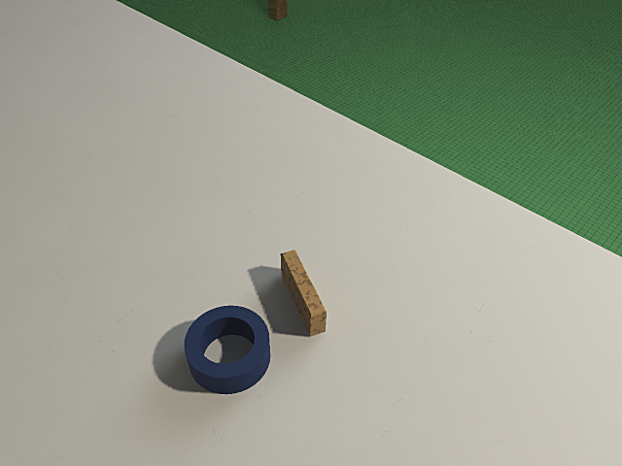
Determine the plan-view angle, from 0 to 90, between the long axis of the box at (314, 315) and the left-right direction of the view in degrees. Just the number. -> 68
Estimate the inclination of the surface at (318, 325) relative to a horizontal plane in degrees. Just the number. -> 90
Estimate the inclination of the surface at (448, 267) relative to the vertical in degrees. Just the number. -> 90
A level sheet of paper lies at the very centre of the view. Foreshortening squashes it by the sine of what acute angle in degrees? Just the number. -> 45
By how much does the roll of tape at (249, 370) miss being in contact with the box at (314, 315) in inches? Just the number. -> 1
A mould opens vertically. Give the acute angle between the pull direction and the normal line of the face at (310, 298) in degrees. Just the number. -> 1
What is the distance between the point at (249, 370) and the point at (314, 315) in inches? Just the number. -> 2
